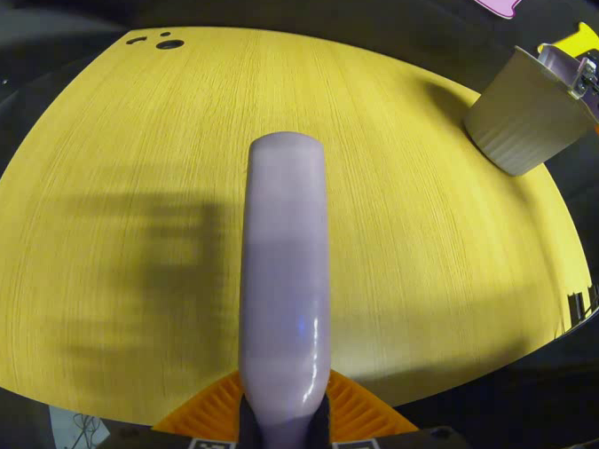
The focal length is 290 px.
How far from the camera would you say point (235,103) is, in millimeters? Answer: 322 mm
Does point (286,330) appear deeper in the image than point (256,47)? Reply YES or NO. Answer: NO
What is the Euclidean distance between point (235,103) and point (256,47), in millimeters? Answer: 209 mm
